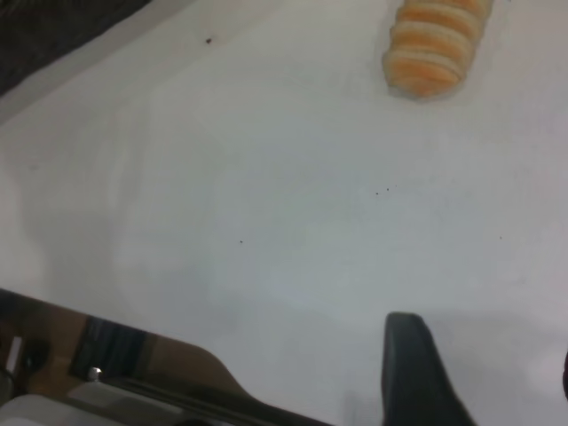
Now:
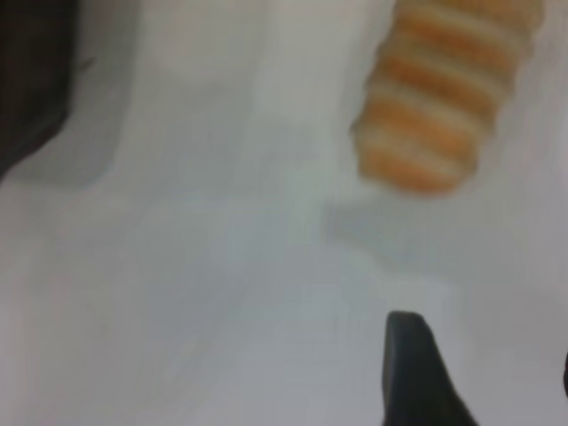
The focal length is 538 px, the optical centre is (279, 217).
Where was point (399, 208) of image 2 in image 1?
[420, 116]
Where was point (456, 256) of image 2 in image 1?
[462, 146]
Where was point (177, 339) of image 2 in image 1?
[258, 220]
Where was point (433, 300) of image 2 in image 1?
[448, 178]
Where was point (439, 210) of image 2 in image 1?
[447, 116]
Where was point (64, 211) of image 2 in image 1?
[184, 133]
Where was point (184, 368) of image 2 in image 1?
[262, 243]
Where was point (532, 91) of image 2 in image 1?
[499, 40]
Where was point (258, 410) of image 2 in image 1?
[319, 273]
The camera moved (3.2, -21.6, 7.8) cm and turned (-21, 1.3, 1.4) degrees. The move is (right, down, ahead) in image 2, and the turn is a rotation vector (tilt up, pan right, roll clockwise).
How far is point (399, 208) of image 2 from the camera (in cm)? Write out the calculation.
Match in image 1: (420, 116)
Lens distortion: small
With the camera's turn undone = (420, 116) rotated by (21, -1.3, -1.4) degrees = (422, -117)
Shift in y = -117 − 208 = -325 px
Pixels from centre = -117 − 217 = -334 px
Depth = (focal length × move down − pixels from centre × move ahead) / shift = (538 × (-21.6) − (-334) × 7.8) / (-325) = (-11620.8 − (-2605.2)) / (-325) = -9015.6 / (-325) = 27.7 cm
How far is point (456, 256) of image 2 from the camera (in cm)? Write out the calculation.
Match in image 1: (462, 146)
Lens distortion: small
With the camera's turn undone = (462, 146) rotated by (21, -1.3, -1.4) degrees = (466, -79)
Shift in y = -79 − 256 = -335 px
Pixels from centre = -79 − 217 = -296 px
Depth = (focal length × move down − pixels from centre × move ahead) / shift = (538 × (-21.6) − (-296) × 7.8) / (-335) = (-11620.8 − (-2308.8)) / (-335) = -9312 / (-335) = 27.8 cm
